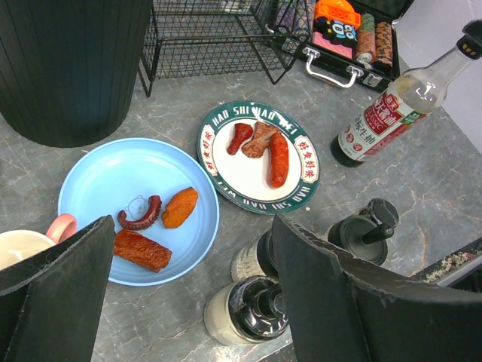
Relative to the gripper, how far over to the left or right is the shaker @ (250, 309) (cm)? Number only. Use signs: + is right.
5.0
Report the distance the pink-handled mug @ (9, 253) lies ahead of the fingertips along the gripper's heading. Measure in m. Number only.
0.059
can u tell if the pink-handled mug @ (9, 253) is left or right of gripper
left
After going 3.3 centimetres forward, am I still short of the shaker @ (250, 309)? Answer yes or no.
No.
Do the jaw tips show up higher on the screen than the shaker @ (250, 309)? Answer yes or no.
Yes.
